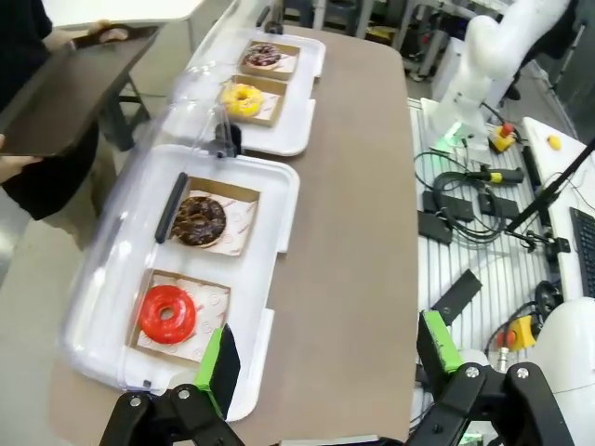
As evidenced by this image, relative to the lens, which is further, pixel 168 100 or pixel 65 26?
pixel 65 26

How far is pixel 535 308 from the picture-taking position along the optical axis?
0.711 metres

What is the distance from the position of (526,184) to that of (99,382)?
1.235 metres

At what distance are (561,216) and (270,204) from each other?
2.857ft

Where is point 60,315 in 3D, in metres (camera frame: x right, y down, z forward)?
(-1.064, 0.396, 1.229)

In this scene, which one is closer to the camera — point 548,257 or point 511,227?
point 511,227

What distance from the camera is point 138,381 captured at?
42.9 cm

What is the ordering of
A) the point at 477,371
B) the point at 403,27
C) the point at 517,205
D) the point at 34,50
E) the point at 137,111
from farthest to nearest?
the point at 403,27 → the point at 137,111 → the point at 517,205 → the point at 34,50 → the point at 477,371

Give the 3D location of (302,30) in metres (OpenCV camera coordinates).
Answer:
(0.019, -0.613, 0.925)

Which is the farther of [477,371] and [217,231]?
[217,231]

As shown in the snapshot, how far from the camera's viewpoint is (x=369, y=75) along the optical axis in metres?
0.844

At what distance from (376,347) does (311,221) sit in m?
0.250

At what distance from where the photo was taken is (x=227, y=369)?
12.5 centimetres

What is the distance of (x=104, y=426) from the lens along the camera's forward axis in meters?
0.398

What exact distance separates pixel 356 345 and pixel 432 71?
8.659ft

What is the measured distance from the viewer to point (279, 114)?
716mm

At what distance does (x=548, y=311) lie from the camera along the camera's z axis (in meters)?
0.670

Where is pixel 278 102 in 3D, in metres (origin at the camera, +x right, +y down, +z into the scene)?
(-0.041, -0.285, 0.733)

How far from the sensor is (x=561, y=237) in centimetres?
76.2

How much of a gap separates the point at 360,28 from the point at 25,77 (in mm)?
2110

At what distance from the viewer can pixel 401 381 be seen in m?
0.494

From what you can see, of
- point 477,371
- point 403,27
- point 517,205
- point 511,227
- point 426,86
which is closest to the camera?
point 477,371

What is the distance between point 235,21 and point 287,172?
1.122 feet
